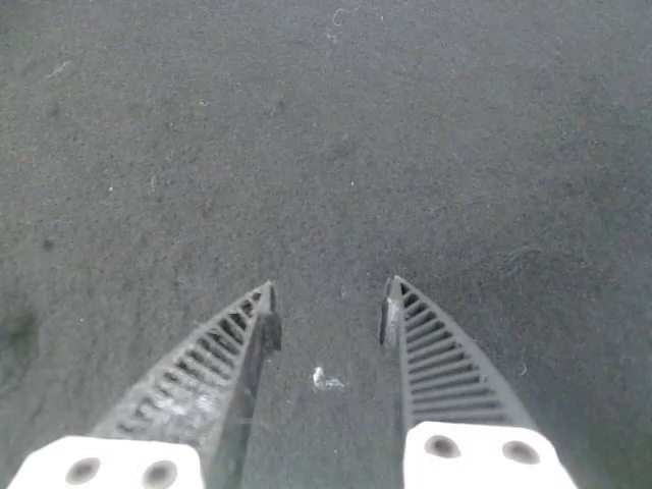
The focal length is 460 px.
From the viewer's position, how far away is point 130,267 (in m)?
0.218

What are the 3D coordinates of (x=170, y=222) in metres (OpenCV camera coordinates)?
(-0.073, -0.007, 0.224)

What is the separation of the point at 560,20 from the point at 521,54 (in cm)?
2.9

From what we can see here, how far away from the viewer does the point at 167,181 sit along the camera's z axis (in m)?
0.234

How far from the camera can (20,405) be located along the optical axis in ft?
0.651

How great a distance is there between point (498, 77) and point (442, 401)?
0.185 meters

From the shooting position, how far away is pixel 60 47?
0.289 metres

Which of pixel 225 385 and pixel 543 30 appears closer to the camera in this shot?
pixel 225 385

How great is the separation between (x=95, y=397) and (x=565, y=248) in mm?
204

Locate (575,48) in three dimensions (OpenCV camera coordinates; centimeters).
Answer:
(12.4, -9.3, 22.7)

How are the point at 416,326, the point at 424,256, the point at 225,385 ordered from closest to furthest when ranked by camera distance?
the point at 225,385 < the point at 416,326 < the point at 424,256

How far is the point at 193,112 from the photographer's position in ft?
0.820

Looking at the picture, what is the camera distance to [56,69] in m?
0.281

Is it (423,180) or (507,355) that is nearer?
(507,355)

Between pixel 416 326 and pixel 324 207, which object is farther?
pixel 324 207

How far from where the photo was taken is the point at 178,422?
0.082m

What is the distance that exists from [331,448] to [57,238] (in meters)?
0.166

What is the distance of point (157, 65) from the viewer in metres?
0.269

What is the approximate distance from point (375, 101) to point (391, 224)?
0.227ft

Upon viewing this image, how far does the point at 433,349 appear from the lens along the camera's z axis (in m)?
0.107

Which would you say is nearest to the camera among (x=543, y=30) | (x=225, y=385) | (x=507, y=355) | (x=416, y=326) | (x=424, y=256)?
(x=225, y=385)

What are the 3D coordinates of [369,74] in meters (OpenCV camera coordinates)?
(0.025, -0.085, 0.241)

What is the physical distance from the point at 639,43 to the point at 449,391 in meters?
0.219
